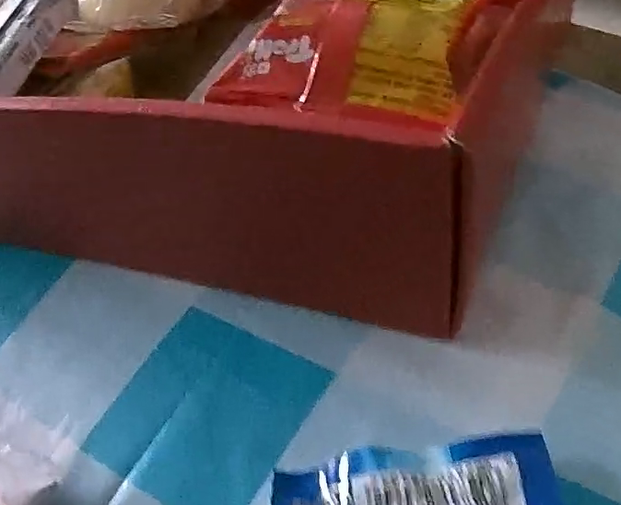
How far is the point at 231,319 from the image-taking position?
0.205 m

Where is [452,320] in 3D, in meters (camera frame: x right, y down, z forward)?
(0.038, 0.018, 0.181)

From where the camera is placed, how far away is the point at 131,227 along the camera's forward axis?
0.207 metres

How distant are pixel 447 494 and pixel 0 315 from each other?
16.7 centimetres

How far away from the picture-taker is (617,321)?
0.183 m

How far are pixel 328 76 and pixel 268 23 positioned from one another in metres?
0.028

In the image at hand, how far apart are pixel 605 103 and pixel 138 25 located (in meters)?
0.198

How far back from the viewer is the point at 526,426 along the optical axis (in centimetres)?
16.5

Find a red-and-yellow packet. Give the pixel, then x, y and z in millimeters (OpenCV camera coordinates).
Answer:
[369, 39], at (15, -64, 197)

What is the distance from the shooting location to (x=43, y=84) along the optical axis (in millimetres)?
257

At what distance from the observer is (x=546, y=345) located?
181 millimetres

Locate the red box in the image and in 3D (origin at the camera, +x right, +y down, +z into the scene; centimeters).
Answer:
(204, 196), at (-2.8, -1.5, 18.2)

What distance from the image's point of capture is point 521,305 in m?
0.192

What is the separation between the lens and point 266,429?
178mm

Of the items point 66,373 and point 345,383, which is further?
point 66,373

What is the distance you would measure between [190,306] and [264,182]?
61mm

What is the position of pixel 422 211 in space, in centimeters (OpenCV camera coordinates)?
(2.5, -0.9, 15.4)

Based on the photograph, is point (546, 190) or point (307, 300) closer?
point (307, 300)

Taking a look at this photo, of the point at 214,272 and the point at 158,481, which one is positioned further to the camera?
the point at 214,272
